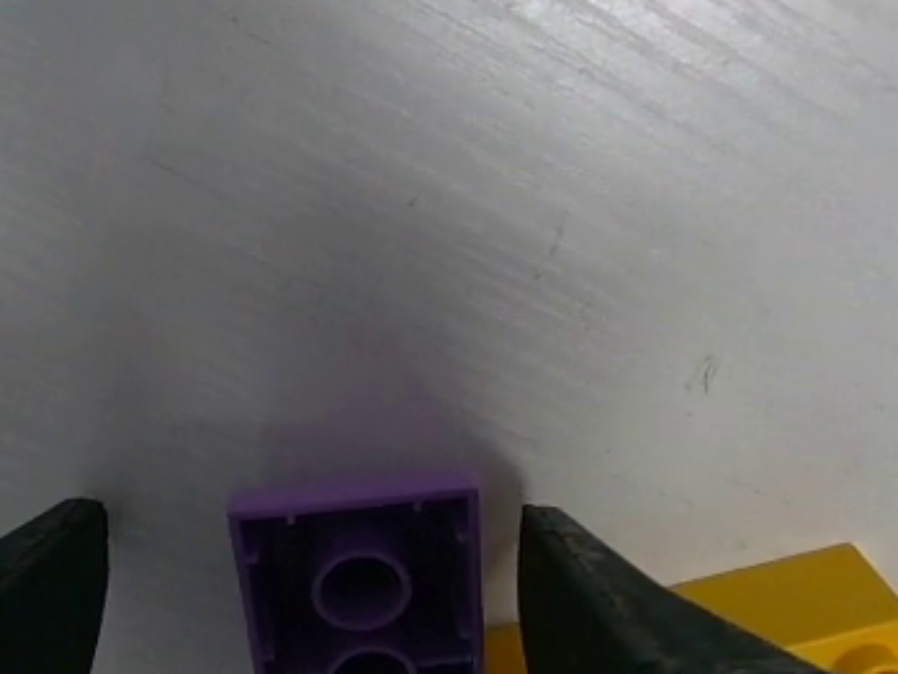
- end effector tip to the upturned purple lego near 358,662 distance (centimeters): 2.1
